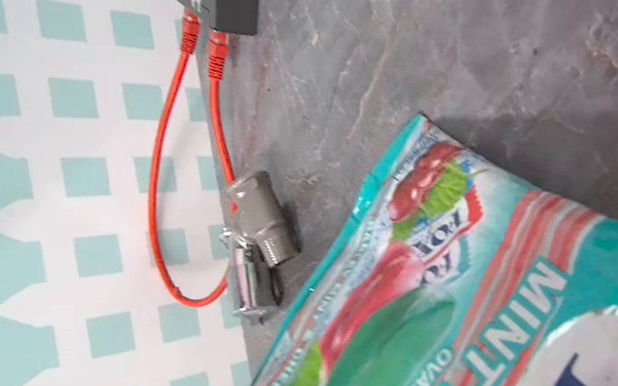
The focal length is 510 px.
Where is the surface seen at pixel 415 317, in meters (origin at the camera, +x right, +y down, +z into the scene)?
(0.028, 0.031, 0.132)

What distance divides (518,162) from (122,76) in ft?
1.382

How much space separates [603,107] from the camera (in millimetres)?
135

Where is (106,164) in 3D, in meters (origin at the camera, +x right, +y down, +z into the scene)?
(-0.157, -0.018, 0.493)

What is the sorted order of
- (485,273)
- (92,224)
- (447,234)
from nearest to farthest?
(485,273) < (447,234) < (92,224)

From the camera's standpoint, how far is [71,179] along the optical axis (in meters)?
0.480

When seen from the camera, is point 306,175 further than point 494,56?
Yes

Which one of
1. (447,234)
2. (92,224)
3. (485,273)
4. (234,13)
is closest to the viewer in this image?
(485,273)

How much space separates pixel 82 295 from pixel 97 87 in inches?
6.38

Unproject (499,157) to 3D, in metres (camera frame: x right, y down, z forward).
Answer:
(0.067, -0.012, 0.173)

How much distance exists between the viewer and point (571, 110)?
14.5 cm

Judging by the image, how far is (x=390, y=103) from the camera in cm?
23.2

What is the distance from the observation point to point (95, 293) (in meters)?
0.465

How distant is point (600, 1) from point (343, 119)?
149 mm

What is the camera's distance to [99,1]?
1.718ft

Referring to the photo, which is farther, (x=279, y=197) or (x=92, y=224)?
(x=92, y=224)

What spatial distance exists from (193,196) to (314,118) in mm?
242

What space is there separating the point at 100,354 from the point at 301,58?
0.288 m

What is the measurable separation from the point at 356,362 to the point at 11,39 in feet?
1.460

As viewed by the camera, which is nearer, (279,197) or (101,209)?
(279,197)

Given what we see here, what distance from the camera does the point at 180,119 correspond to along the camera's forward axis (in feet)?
1.707

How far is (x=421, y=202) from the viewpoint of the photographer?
0.531 feet

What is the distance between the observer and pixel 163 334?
47.5 cm
